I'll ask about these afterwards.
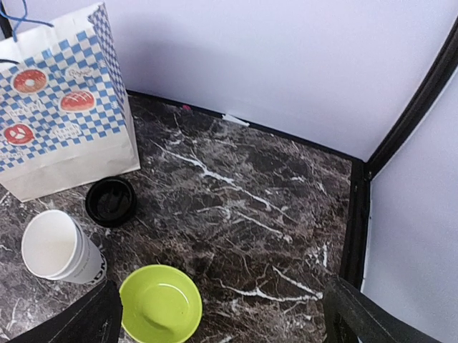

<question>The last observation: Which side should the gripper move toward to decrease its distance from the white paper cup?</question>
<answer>Left.</answer>
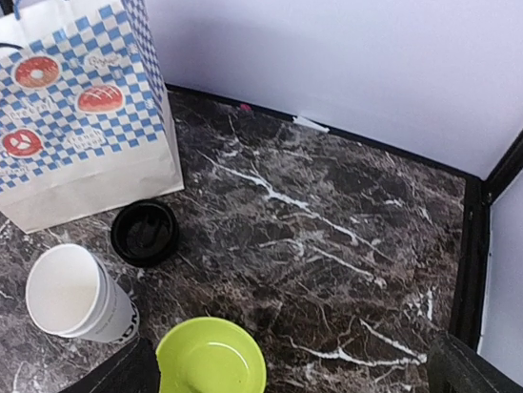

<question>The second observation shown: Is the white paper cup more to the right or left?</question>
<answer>Left.</answer>
